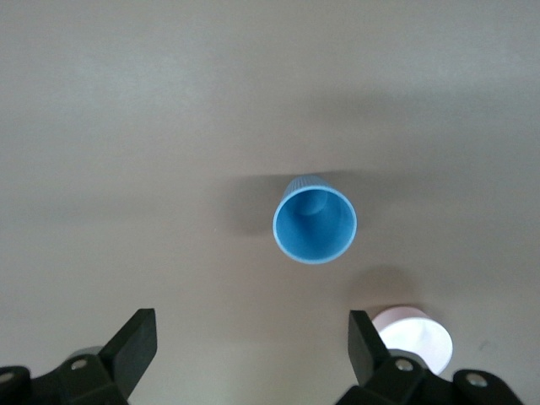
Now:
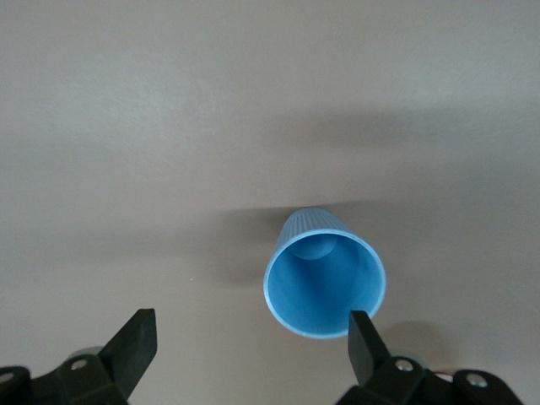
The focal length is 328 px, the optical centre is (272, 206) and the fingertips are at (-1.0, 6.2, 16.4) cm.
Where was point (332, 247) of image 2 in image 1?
[324, 205]
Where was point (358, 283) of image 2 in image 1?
[339, 229]
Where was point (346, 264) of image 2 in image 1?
[332, 216]
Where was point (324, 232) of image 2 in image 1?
[316, 188]
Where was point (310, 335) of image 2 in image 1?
[304, 260]
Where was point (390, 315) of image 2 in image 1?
[365, 259]
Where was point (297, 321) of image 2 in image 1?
[296, 252]
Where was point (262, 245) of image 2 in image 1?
[268, 203]
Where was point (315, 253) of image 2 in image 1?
[311, 210]
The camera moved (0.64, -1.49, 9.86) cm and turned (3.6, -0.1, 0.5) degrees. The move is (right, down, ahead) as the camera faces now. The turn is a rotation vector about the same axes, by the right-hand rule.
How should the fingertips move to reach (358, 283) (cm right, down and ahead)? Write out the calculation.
Match in image 1: (339, 229)
Lens distortion: small
With the camera's turn undone = (339, 229) rotated by (-3.6, 0.1, -0.5) degrees = (340, 249)
Shift in y = 249 − 283 = -34 px
Pixels from centre = 249 − 206 = 43 px
Depth = (focal length × move down − pixels from centre × move ahead) ÷ shift = (328 × (-1.49) − 43 × 9.86) ÷ (-34) = (-488.72 − 423.98) ÷ (-34) = -912.7 ÷ (-34) = 26.8 cm
Right of the camera = (x − centre x) × depth ÷ focal length = (358 − 272) × 26.8 ÷ 328 = 7.0 cm
Down from the camera = (y − centre y) × depth ÷ focal length = (283 − 206) × 26.8 ÷ 328 = 6.3 cm
From the fingertips = (right, down, depth) − fingertips = (7.0, 6.3, 26.8) − (-1.0, 6.2, 16.4) = (8.0, 0.1, 10.4) cm
Would closing now pinch that exact spot? no
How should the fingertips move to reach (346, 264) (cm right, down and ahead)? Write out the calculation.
Match in image 1: (332, 216)
Lens distortion: small
With the camera's turn undone = (332, 216) rotated by (-3.6, 0.1, -0.5) degrees = (333, 236)
Shift in y = 236 − 264 = -28 px
Pixels from centre = 236 − 206 = 30 px
Depth = (focal length × move down − pixels from centre × move ahead) ÷ shift = (328 × (-1.49) − 30 × 9.86) ÷ (-28) = (-488.72 − 295.8) ÷ (-28) = -784.52 ÷ (-28) = 28.0 cm
Right of the camera = (x − centre x) × depth ÷ focal length = (346 − 272) × 28.0 ÷ 328 = 6.3 cm
Down from the camera = (y − centre y) × depth ÷ focal length = (264 − 206) × 28.0 ÷ 328 = 5.0 cm
From the fingertips = (right, down, depth) − fingertips = (6.3, 5.0, 28.0) − (-1.0, 6.2, 16.4) = (7.3, -1.2, 11.6) cm
Would closing now pinch that exact spot? no
